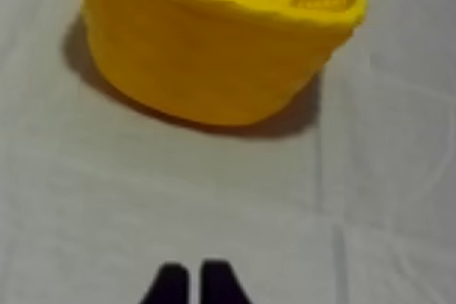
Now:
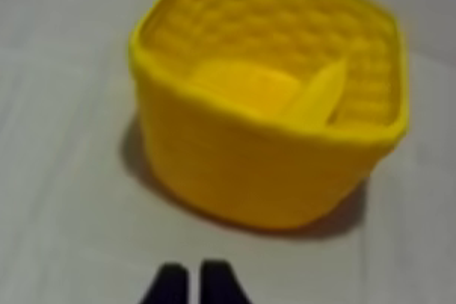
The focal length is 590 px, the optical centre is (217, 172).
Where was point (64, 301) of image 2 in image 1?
[1, 201]
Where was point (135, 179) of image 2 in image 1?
[77, 77]
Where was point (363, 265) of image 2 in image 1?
[318, 166]
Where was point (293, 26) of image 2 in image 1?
out of view
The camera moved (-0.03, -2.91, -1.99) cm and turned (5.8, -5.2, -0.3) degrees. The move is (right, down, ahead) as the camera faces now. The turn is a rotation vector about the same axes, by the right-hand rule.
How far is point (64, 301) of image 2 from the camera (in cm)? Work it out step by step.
Same point in image 1: (1, 201)
Lens distortion: too large to triangulate
Depth by eye: about 32.6 cm
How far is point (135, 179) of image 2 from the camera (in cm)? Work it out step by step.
Same point in image 1: (77, 77)
Lens distortion: too large to triangulate
Depth by eye: about 40.9 cm
